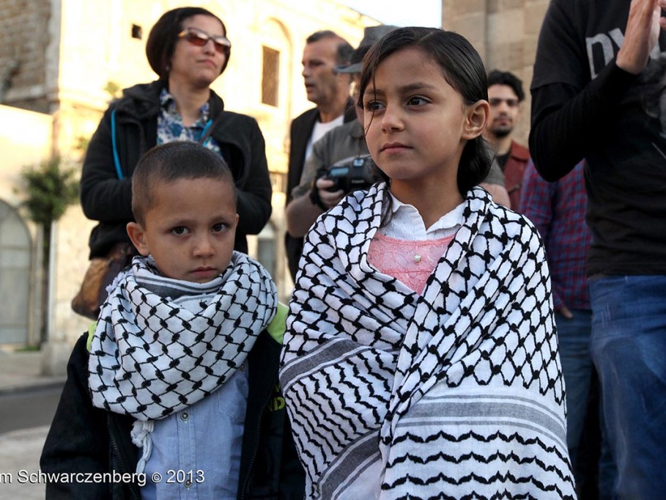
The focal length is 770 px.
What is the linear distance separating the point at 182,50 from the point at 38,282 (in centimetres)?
1283

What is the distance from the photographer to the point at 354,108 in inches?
119

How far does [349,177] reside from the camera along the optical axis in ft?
8.99

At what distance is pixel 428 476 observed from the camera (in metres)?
1.53

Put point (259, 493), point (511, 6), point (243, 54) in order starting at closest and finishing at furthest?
point (259, 493) → point (511, 6) → point (243, 54)

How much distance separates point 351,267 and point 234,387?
0.55m

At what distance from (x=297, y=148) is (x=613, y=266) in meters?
1.98

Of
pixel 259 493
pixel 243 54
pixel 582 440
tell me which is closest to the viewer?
pixel 259 493

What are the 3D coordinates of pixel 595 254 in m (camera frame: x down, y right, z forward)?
(0.02, 0.84, 2.49)

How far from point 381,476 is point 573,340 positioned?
2.31 metres

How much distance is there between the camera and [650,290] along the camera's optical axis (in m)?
2.28

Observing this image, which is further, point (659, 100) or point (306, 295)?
point (659, 100)

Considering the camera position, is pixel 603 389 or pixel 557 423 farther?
pixel 603 389

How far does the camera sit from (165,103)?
2936mm

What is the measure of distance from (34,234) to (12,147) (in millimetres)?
1662

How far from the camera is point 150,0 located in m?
16.9

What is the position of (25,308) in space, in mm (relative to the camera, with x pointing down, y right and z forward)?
(1116, -5899, 14711)

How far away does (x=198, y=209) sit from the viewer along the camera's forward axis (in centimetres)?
205

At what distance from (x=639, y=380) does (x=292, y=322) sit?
3.68 feet

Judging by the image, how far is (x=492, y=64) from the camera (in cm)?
594

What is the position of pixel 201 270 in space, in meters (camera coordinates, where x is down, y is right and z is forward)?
(0.06, -0.35, 2.05)

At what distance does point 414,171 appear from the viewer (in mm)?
1734

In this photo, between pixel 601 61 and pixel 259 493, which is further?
pixel 601 61
